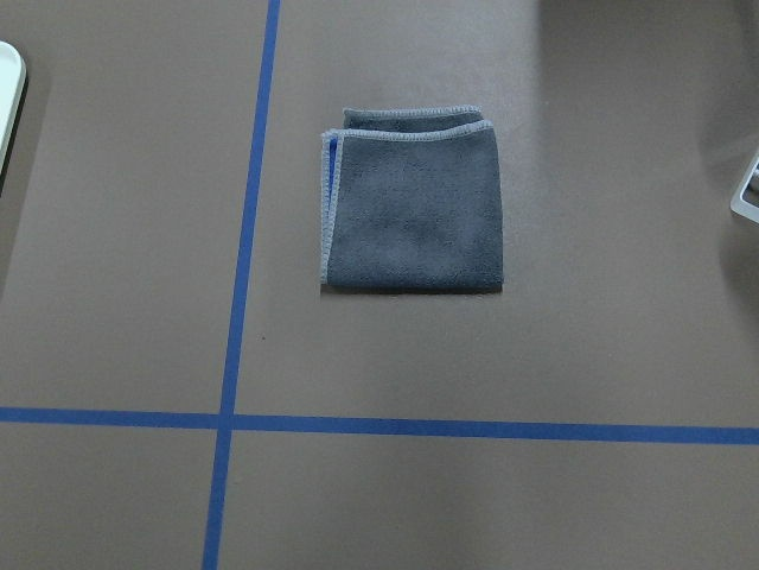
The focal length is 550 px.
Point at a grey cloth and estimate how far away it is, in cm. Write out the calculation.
Position in the image: (409, 190)
Edges: (323, 198), (499, 198)
Span in the image = 499 - 323 = 176 px
Real span ≈ 12.6 cm
Distance from the camera = focal length × real span / span in the image = 550 × 12.6 / 176 = 39.4 cm
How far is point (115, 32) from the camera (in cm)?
46.6
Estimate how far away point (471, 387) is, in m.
0.358
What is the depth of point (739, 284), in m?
0.358
